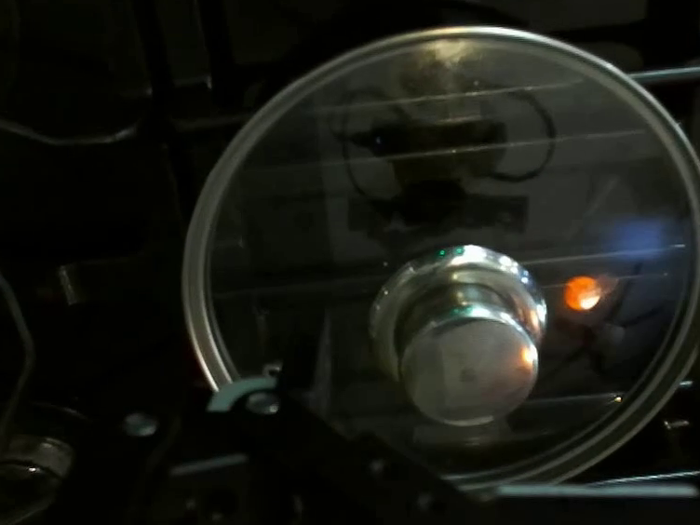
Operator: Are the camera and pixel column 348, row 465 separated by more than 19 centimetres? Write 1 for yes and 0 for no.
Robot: 0
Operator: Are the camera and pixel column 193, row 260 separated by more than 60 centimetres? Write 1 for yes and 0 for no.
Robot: 0
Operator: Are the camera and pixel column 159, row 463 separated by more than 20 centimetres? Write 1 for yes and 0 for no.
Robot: 0
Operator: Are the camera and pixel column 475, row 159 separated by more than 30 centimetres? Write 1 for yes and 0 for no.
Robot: 0
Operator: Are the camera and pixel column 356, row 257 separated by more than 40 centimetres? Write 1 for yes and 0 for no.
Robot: 0
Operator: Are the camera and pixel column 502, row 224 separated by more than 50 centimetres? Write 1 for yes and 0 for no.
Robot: 0
